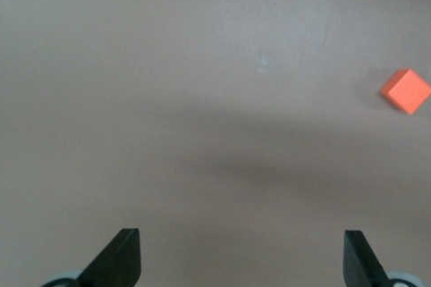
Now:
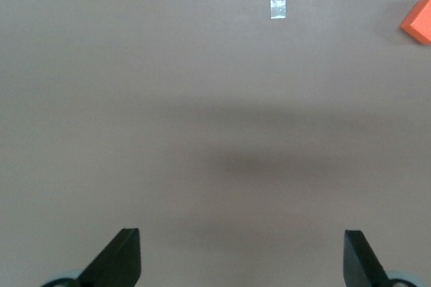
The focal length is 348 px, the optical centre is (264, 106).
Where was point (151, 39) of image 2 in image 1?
[138, 76]
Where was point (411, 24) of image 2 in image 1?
[390, 91]
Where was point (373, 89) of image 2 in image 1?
[348, 149]
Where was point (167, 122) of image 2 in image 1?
[144, 157]
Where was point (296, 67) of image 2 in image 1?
[275, 119]
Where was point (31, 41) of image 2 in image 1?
[23, 64]
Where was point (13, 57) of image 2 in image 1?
[4, 77]
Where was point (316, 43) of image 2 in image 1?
[296, 98]
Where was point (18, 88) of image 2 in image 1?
[3, 107]
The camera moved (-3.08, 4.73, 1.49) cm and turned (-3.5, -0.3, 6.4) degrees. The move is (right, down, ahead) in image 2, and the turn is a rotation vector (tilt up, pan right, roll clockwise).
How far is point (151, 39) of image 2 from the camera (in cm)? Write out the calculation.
Same point in image 1: (138, 76)
Lens distortion: small
Corrected for the turn = (138, 76) rotated by (3.5, 0.3, -6.4) degrees = (136, 69)
Disparity in y = 69 − 39 = 30 px
Pixels from centre = 69 − 106 = -37 px
Depth = (focal length × move down − pixels from centre × move ahead) ÷ disparity = (348 × 4.73 − (-37) × 1.49) ÷ 30 = (1646.04 − (-55.13)) ÷ 30 = 1701.17 ÷ 30 = 56.7 cm
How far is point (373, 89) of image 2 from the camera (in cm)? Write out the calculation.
Same point in image 1: (348, 149)
Lens distortion: small
Corrected for the turn = (348, 149) rotated by (3.5, 0.3, -6.4) degrees = (353, 118)
Disparity in y = 118 − 89 = 29 px
Pixels from centre = 118 − 106 = 12 px
Depth = (focal length × move down − pixels from centre × move ahead) ÷ disparity = (348 × 4.73 − 12 × 1.49) ÷ 29 = (1646.04 − 17.88) ÷ 29 = 1628.16 ÷ 29 = 56.1 cm
